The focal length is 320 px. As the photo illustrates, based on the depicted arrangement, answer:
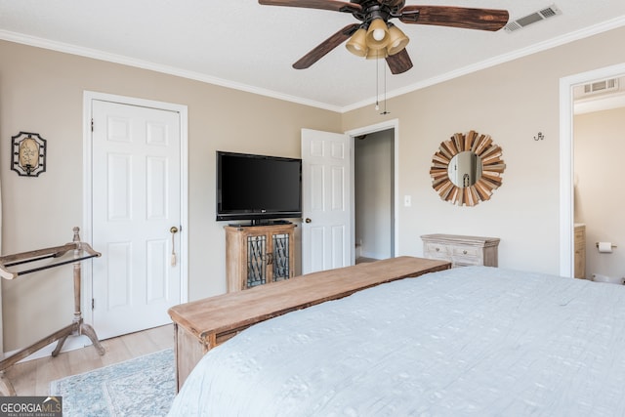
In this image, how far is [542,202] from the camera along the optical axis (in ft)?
9.02

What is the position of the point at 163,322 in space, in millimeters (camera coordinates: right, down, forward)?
(-1456, 1117, 3162)

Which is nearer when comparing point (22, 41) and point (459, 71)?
point (22, 41)

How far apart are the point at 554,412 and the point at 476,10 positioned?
1.68m

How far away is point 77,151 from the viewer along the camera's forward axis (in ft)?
8.95

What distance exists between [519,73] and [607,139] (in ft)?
6.96

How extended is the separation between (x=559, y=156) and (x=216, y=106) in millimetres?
3242

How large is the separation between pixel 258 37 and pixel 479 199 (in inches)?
97.5

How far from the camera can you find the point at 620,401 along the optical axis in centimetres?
68

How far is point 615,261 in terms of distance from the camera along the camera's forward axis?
3.89m

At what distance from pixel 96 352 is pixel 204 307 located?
199cm

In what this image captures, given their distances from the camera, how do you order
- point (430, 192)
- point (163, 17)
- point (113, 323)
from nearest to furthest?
point (163, 17) → point (113, 323) → point (430, 192)

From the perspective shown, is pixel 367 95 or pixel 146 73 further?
pixel 367 95

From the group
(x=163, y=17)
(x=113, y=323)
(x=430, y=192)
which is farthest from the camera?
(x=430, y=192)

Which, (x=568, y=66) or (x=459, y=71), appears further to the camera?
(x=459, y=71)

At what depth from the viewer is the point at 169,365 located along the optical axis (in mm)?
2340

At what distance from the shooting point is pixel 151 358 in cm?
246

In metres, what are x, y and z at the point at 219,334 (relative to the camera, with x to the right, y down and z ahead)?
(-0.32, 0.43, 1.11)

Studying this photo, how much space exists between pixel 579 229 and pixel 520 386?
12.8 ft

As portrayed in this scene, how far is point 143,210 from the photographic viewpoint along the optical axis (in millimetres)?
3047

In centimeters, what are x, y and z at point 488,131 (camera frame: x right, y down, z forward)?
(168, -74, 309)

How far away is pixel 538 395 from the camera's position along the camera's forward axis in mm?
700

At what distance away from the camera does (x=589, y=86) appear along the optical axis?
334 cm
